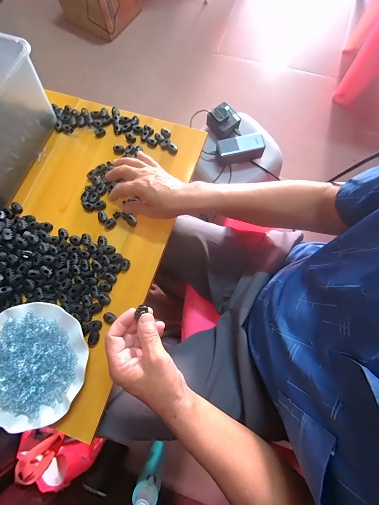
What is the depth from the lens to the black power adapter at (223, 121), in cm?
72.3
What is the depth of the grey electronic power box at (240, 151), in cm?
69.7
